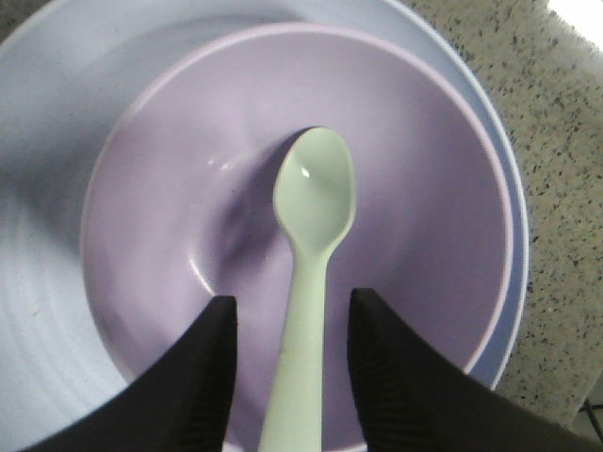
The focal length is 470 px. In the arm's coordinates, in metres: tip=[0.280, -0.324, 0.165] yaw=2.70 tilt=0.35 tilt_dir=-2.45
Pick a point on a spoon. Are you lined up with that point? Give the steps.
Spoon: at (315, 187)
Where the gripper would land: (262, 266)
Error right in the image ~ 0.020 m
Error up in the image ~ 0.033 m
Image right, in the arm's axes = (cos(yaw), sin(yaw)) = (cos(2.70), sin(2.70)) = (-0.904, 0.427)
Image up, in the arm's axes = (-sin(yaw), cos(yaw)) = (-0.427, -0.904)
Move = error right * image right + error up * image up = 0.020 * (-0.904, 0.427) + 0.033 * (-0.427, -0.904) = (-0.032, -0.021) m
New position = tip + move = (0.280, -0.324) + (-0.032, -0.021) = (0.248, -0.345) m
Length of the move = sqrt((-0.032)**2 + (-0.021)**2) = 0.038 m
Lined up (within 0.02 m)? 0.038 >= 0.02, so no
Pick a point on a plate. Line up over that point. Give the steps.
Plate: at (76, 65)
Where the gripper would land: (262, 266)
Error right in the image ~ -0.069 m
Error up in the image ~ 0.077 m
Image right, in the arm's axes = (cos(yaw), sin(yaw)) = (cos(2.70), sin(2.70)) = (-0.904, 0.427)
Image up, in the arm's axes = (-sin(yaw), cos(yaw)) = (-0.427, -0.904)
Move = error right * image right + error up * image up = -0.069 * (-0.904, 0.427) + 0.077 * (-0.427, -0.904) = (0.029, -0.099) m
New position = tip + move = (0.280, -0.324) + (0.029, -0.099) = (0.309, -0.423) m
Length of the move = sqrt(0.029**2 + (-0.099)**2) = 0.103 m
Already lined up (within 0.02 m)? 0.103 >= 0.02, so no
